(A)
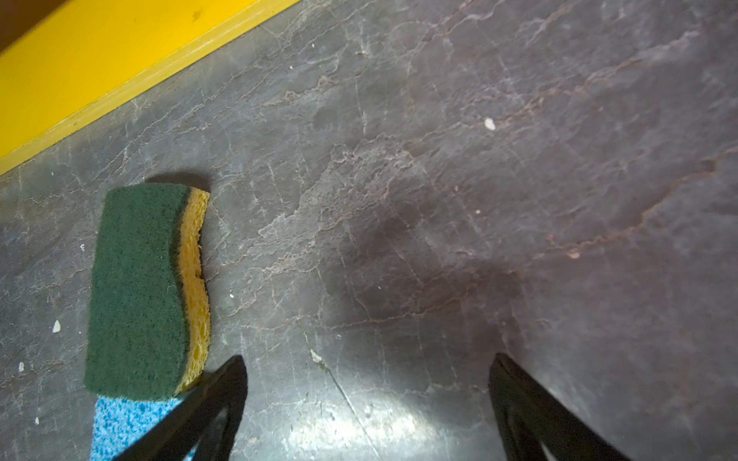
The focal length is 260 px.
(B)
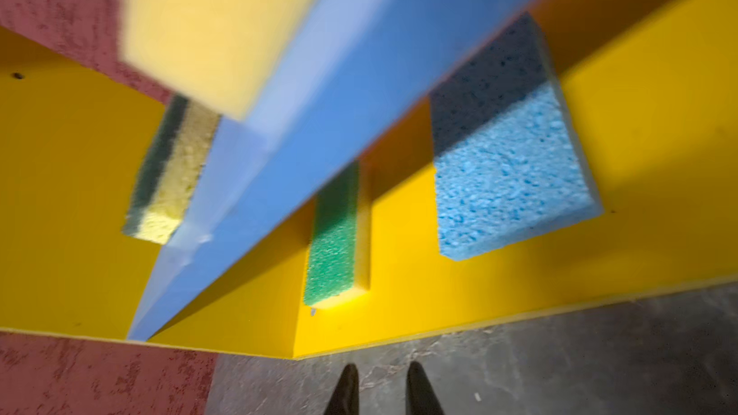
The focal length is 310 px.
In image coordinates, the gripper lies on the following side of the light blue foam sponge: left.
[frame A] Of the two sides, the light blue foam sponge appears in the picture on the left.
